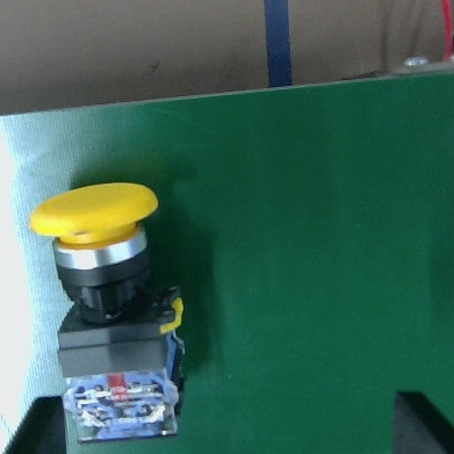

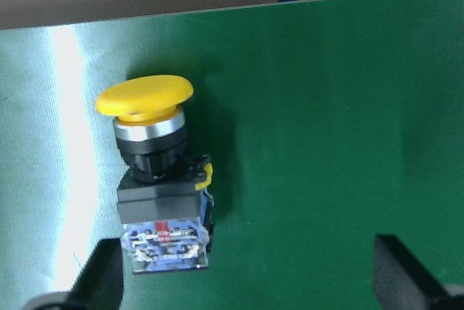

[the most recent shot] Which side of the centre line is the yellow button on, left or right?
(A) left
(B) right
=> A
